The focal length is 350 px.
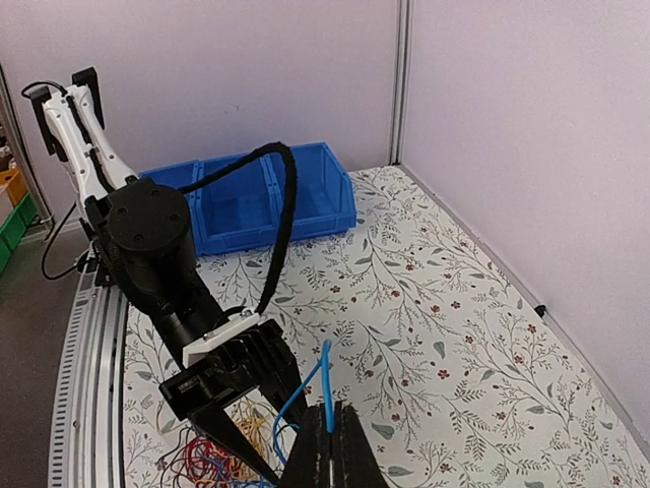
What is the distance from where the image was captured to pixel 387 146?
39.33 inches

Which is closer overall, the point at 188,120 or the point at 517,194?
the point at 517,194

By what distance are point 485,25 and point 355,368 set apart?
2.142 feet

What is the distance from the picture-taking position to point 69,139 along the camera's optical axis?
0.282 metres

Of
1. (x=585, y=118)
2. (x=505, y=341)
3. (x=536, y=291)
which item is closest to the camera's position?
(x=585, y=118)

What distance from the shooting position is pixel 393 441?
1.276 feet

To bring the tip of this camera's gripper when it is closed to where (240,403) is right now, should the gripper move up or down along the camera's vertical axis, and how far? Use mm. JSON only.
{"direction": "down", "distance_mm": 170}

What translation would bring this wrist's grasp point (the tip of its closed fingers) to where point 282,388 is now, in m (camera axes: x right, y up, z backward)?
(-0.032, -0.051, -0.134)

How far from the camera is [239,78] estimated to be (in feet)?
2.446

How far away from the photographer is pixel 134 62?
24.87 inches

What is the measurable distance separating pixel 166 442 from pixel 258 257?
0.385m

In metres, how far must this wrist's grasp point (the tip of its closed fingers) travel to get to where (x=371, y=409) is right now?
0.381

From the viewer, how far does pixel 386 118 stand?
3.074ft

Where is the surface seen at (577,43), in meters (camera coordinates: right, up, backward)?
(0.373, 0.295, -0.362)

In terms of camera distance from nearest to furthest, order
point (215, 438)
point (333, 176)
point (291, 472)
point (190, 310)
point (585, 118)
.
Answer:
point (291, 472) → point (215, 438) → point (190, 310) → point (585, 118) → point (333, 176)

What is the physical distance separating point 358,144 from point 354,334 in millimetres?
612

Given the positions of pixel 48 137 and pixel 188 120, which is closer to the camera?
pixel 48 137

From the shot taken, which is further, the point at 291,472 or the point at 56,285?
the point at 56,285

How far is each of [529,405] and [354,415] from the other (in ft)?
1.551

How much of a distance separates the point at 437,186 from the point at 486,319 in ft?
1.362

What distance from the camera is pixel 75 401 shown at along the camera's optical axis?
0.404m

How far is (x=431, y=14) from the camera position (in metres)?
0.665

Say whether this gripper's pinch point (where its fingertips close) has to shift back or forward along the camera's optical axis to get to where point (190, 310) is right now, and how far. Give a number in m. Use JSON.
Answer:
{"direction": "forward", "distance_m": 0.152}

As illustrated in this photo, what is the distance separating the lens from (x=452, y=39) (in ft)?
2.074

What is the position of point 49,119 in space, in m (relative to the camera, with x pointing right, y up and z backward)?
(-0.325, 0.143, -0.298)

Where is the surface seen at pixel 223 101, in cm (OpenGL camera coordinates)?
(-24.9, 34.1, -76.9)

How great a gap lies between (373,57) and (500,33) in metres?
0.382
